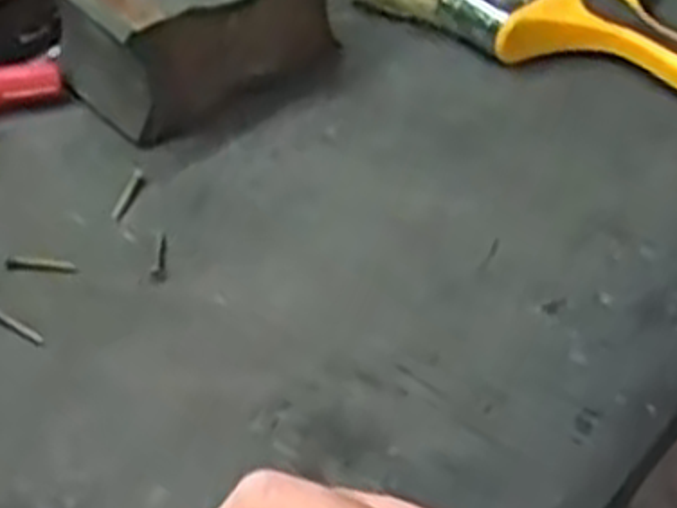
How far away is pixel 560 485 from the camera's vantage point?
15.99 inches

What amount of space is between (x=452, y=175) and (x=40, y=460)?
7.61 inches

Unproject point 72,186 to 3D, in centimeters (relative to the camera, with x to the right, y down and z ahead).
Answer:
(-10.2, -2.6, 51.2)

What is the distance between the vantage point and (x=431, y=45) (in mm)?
584

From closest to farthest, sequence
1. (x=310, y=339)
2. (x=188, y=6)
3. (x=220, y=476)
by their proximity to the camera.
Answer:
1. (x=220, y=476)
2. (x=310, y=339)
3. (x=188, y=6)

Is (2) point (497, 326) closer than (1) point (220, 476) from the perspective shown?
No

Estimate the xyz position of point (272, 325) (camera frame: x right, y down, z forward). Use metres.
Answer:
(-0.022, 0.024, 0.458)

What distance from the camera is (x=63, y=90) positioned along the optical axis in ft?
1.822

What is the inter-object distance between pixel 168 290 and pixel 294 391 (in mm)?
65

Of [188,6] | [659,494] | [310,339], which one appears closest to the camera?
[310,339]

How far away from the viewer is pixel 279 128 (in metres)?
0.545

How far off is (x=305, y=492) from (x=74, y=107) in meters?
0.258

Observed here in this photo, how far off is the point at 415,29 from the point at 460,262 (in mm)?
151

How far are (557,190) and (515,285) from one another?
0.167ft

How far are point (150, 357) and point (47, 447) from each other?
0.046 m

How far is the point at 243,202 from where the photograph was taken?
50.7cm

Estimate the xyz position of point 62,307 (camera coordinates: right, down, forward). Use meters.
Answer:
(-0.095, 0.018, 0.464)

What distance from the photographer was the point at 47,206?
505mm

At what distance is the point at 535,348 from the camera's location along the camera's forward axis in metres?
0.455

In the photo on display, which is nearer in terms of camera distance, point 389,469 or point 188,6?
point 389,469

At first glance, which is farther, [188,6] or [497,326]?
[188,6]

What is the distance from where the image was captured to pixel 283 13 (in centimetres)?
54.4

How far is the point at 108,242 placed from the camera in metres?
0.489
